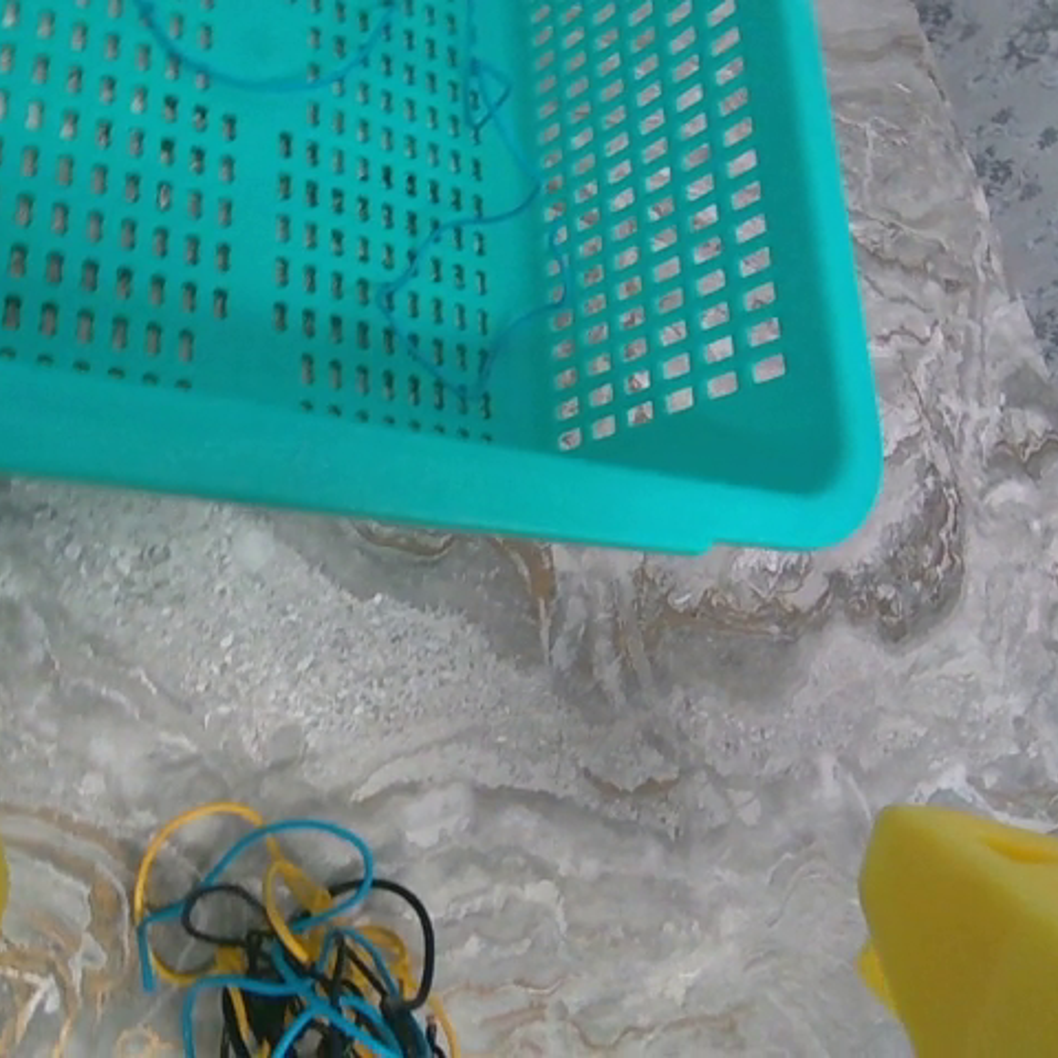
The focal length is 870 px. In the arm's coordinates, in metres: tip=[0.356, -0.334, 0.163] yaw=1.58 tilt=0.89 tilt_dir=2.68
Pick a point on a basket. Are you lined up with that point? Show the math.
Basket: pixel (366, 472)
Where the gripper would land if it went straight down: (150, 830)
Offset right in the picture ≈ 0.008 m
Offset up in the picture ≈ 0.058 m
Picture right, in the arm's axes = (cos(yaw), sin(yaw)) = (cos(1.58), sin(1.58)) = (-0.009, 1.000)
Picture up, in the arm's axes = (-sin(yaw), cos(yaw)) = (-1.000, -0.009)
Move = offset right · picture right + offset up · picture up = 0.008 · (-0.009, 1.000) + 0.058 · (-1.000, -0.009) = (-0.058, 0.007) m
Target = tip + move = (0.356, -0.334) + (-0.058, 0.007) = (0.298, -0.327) m
Length of the move = √((-0.058)² + 0.007²) = 0.058 m
Lined up (within 0.02 m)? 0.058 ≥ 0.02, so no
